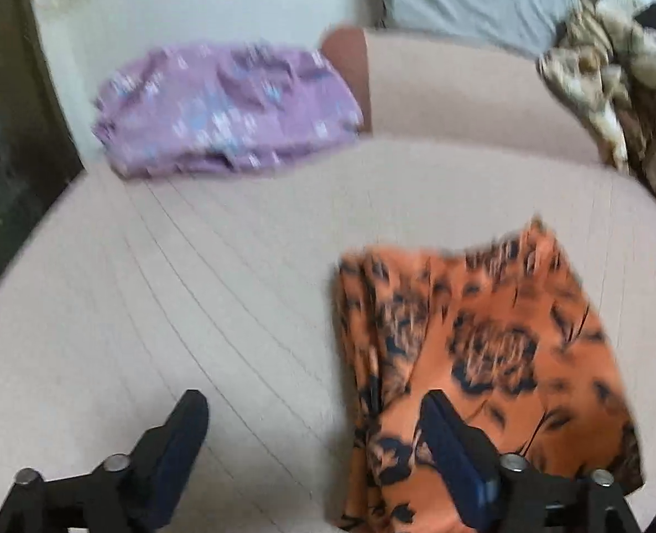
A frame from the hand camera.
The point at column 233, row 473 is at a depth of eight inches.
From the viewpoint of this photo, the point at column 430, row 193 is twenty inches away.
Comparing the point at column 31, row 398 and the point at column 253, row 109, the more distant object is the point at column 253, row 109.
